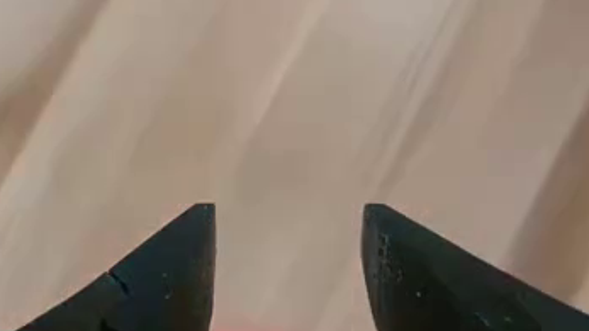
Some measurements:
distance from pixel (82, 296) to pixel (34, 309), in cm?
21.2 cm.
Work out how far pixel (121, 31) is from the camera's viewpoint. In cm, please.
24.5 cm.
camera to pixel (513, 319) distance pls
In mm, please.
65 mm.
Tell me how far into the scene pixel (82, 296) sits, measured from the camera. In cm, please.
6.6 cm.
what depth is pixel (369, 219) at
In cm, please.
10.3 cm.
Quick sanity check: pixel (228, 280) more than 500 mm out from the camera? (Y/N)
N.
